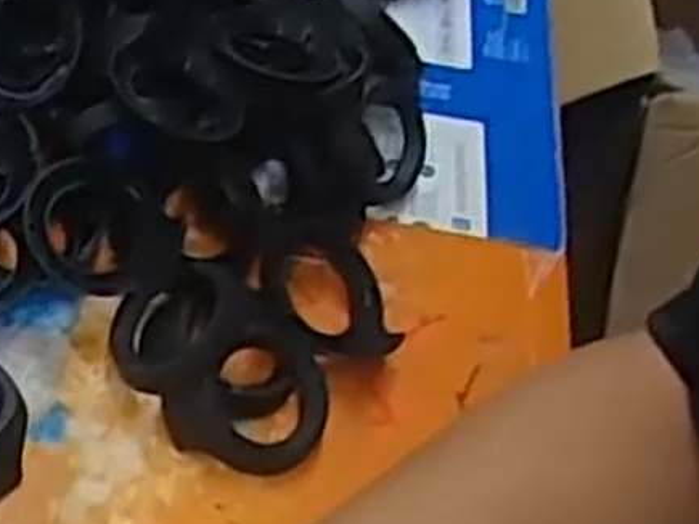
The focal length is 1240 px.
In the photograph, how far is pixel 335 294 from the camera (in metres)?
0.57

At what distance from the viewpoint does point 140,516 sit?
47.8 centimetres

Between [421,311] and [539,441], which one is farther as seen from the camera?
[421,311]

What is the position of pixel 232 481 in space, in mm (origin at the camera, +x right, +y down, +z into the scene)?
(-47, 88, 500)

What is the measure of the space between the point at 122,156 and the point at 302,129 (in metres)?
0.08

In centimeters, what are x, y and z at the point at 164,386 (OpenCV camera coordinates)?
(-7.4, 5.1, 50.0)

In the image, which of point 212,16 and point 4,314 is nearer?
point 4,314

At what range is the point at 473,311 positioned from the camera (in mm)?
586

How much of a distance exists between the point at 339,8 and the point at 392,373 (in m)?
0.18

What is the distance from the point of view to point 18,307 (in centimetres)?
52.1

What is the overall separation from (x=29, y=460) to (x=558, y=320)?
250 millimetres

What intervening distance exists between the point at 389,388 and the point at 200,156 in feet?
0.42

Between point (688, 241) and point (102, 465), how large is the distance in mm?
445

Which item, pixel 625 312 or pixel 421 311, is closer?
pixel 421 311

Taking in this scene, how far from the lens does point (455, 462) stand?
0.46 m

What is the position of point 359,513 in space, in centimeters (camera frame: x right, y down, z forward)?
(0.2, 8.7, 44.5)

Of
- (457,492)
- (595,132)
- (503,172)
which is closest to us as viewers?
(457,492)

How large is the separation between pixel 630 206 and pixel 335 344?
32.9 cm

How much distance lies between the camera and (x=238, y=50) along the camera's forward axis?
0.56 m

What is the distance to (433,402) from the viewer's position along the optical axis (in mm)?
550

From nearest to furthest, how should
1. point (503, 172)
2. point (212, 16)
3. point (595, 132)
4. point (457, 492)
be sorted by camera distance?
point (457, 492)
point (212, 16)
point (503, 172)
point (595, 132)

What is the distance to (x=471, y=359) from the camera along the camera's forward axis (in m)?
0.57

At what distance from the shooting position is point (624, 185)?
811 millimetres
